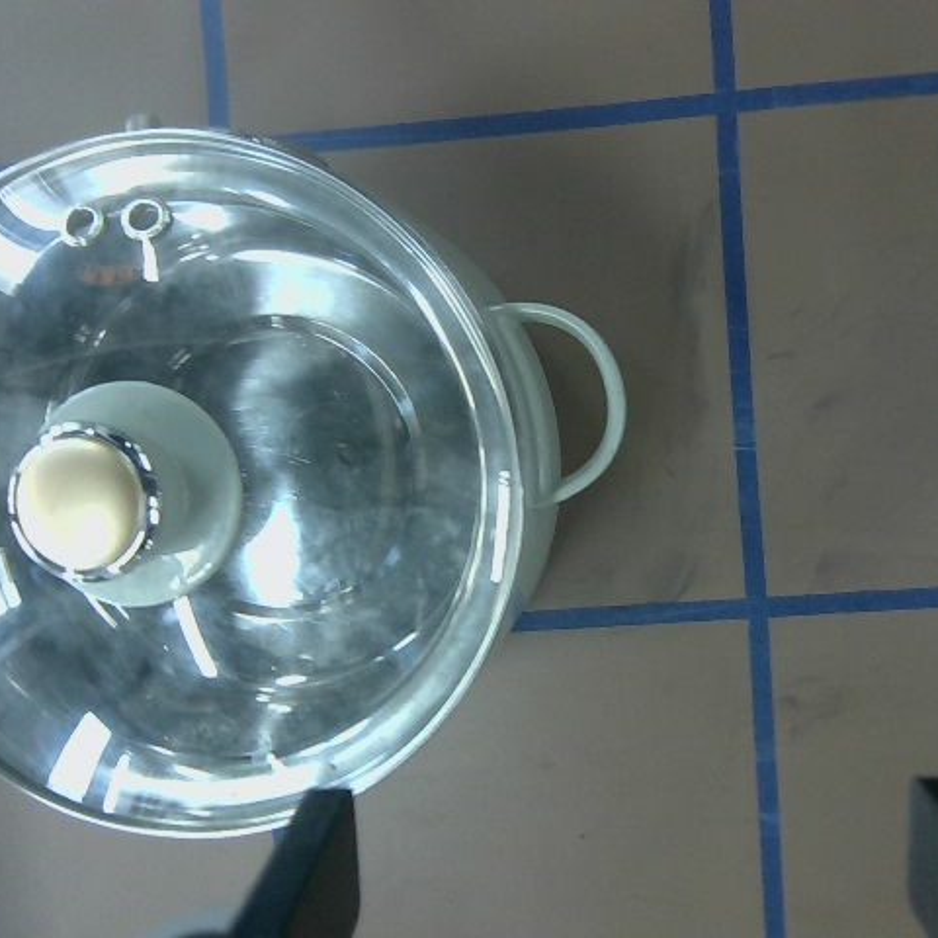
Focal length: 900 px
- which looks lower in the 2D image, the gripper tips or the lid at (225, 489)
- the gripper tips
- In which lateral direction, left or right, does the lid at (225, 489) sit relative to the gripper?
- left
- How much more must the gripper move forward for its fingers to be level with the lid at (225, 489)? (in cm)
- 11.8 cm
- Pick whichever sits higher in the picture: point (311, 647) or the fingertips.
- point (311, 647)
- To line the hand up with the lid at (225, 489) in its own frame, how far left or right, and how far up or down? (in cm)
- left 11.3 cm, up 4.2 cm
